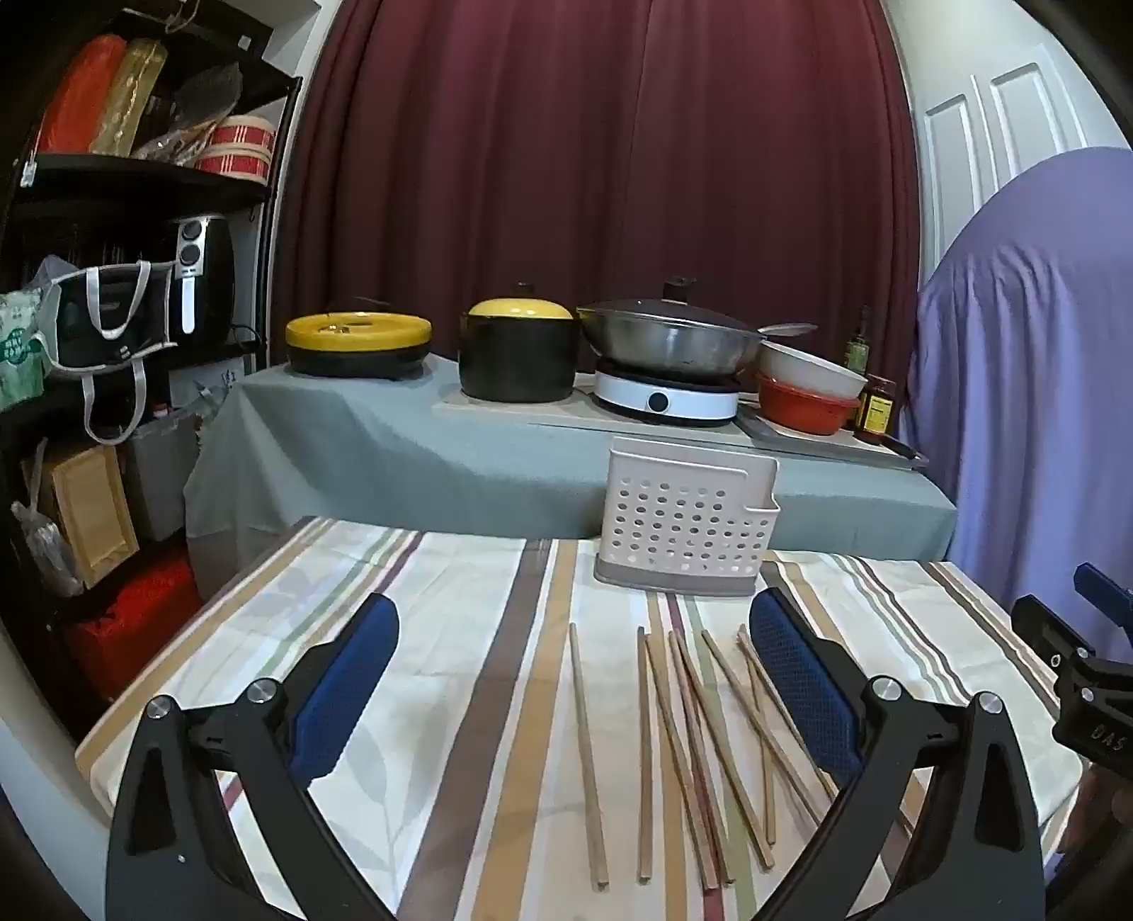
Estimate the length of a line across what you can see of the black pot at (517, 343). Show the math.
Actual span ≈ 20.4 cm
Opposite edges: (460, 347), (577, 352)
Apparent span = √((577 − 460)² + (352 − 347)²) = 117 px
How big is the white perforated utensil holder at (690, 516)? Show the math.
Actual span ≈ 15.9 cm
Opposite edges: (679, 592), (698, 447)
Apparent span = √((698 − 679)² + (592 − 447)²) = 146 px
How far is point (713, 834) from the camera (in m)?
0.190
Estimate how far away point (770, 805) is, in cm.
20.4
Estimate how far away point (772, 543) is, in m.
0.598
